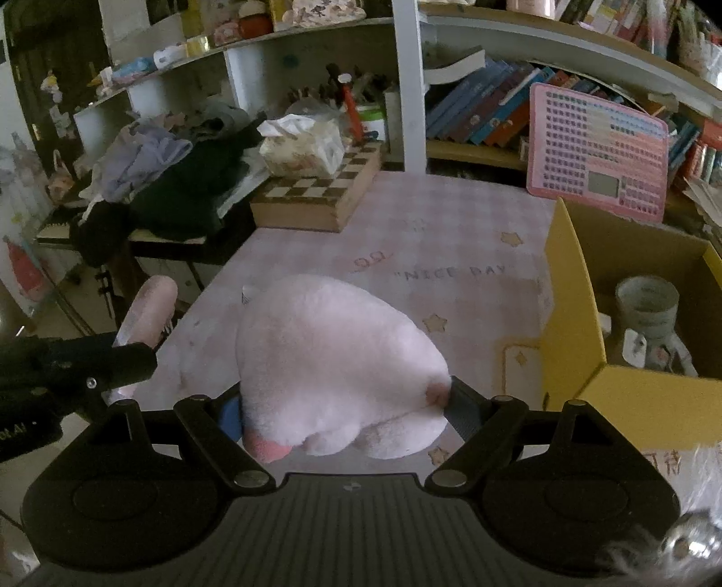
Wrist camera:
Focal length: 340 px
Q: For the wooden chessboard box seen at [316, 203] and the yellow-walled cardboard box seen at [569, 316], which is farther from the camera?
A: the wooden chessboard box
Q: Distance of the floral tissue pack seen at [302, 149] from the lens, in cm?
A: ~46.8 centimetres
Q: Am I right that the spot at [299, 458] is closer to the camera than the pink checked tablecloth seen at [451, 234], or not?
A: yes
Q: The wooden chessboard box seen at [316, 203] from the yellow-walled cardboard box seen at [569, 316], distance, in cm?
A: ~35.2 centimetres
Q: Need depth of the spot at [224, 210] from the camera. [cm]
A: ~50.5 centimetres
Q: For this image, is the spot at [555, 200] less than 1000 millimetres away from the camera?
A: yes
